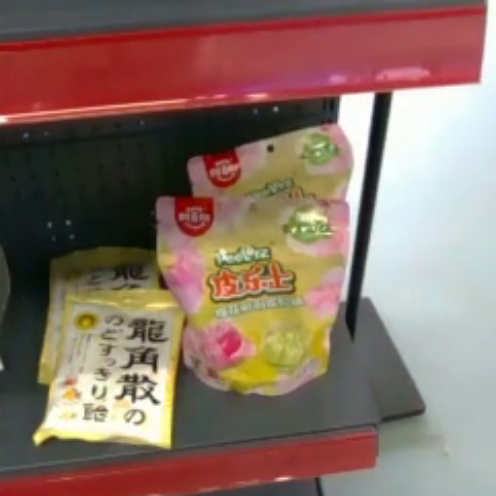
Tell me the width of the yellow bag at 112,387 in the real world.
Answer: 12.1 centimeters
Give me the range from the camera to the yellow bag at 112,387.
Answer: 68.2 centimeters
